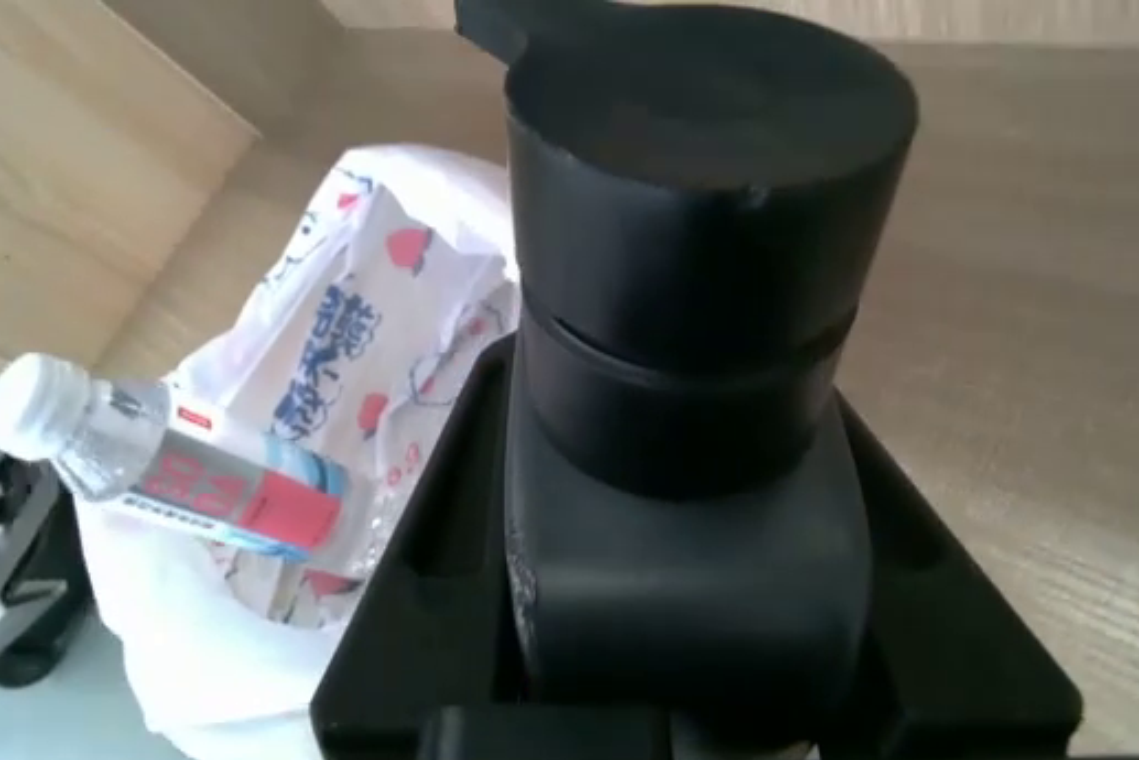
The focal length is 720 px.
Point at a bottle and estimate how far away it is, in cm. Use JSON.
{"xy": [148, 452], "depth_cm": 29.6}
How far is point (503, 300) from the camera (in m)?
0.423
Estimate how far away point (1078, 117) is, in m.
0.329
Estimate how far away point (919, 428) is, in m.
0.298
